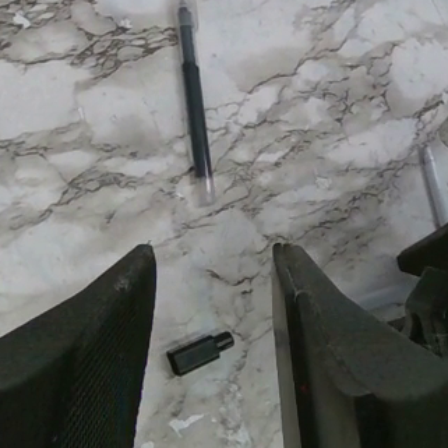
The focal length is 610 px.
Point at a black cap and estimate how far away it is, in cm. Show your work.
Pixel: (200, 353)
Edges: (170, 365), (232, 338)
Apparent size = √((232 - 170)² + (365 - 338)²) = 68 px
Physical size ≈ 3.4 cm
Distance = focal length · physical size / apparent size = 610 · 3.4 / 68 = 30.5 cm
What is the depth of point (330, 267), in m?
0.357
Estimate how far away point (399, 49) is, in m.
0.413
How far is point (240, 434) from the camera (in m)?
0.315
